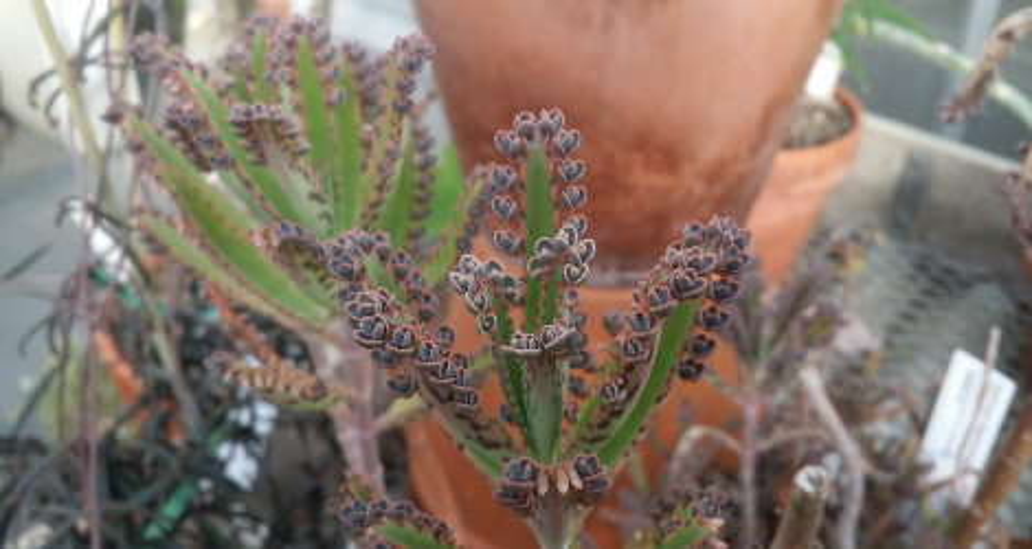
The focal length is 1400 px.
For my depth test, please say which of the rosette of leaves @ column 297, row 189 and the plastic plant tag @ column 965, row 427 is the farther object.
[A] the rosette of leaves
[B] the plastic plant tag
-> [B]
